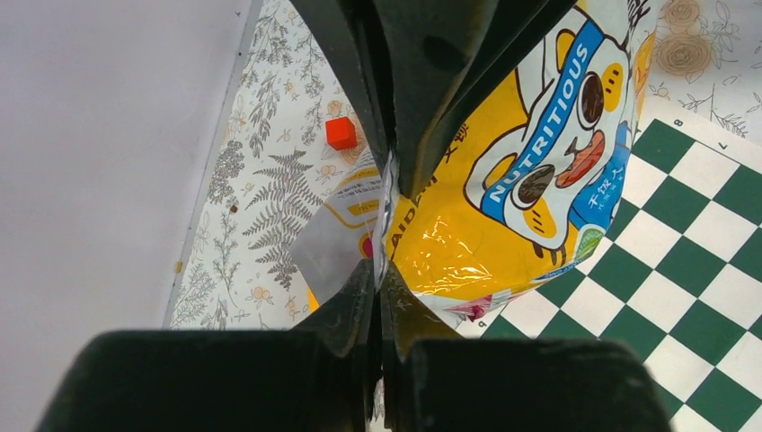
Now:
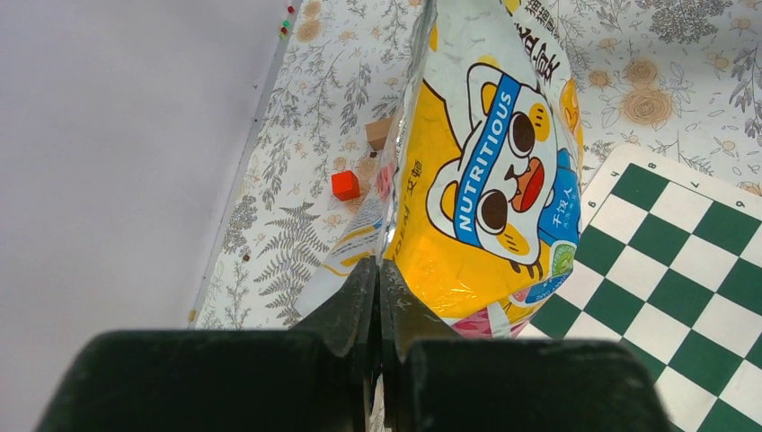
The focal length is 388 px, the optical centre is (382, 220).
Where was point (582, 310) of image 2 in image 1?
[587, 276]
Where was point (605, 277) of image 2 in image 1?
[614, 242]
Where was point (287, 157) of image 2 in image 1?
[275, 98]
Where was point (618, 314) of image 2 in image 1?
[623, 281]
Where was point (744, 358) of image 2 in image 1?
[747, 330]
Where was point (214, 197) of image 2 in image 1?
[196, 141]
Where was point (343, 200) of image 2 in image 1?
[338, 149]
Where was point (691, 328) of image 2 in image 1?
[697, 298]
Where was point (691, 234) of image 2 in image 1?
[711, 200]
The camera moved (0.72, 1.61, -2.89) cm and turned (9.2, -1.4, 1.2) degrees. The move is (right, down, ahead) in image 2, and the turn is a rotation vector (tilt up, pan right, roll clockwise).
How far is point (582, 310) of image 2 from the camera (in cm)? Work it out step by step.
Match in image 1: (587, 276)
Lens distortion: small
With the camera's turn undone = (587, 276) rotated by (-9.2, 1.4, -1.2) degrees = (609, 338)
Shift in y = 338 - 310 = 28 px
Pixels from centre = 338 - 220 = 118 px
Depth = (focal length × move down - pixels from centre × move ahead) / shift = (388 × 1.61 - 118 × (-2.89)) / 28 = (624.68 - (-341.02)) / 28 = 965.7 / 28 = 34.5 cm
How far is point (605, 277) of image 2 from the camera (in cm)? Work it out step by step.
Match in image 1: (614, 242)
Lens distortion: small
With the camera's turn undone = (614, 242) rotated by (-9.2, 1.4, -1.2) degrees = (633, 301)
Shift in x = 633 - 605 = 28 px
Pixels from centre = 633 - 382 = 251 px
Depth = (focal length × move right - pixels from centre × move ahead) / shift = (388 × 0.72 - 251 × (-2.89)) / 28 = (279.36 - (-725.39)) / 28 = 1004.75 / 28 = 35.9 cm
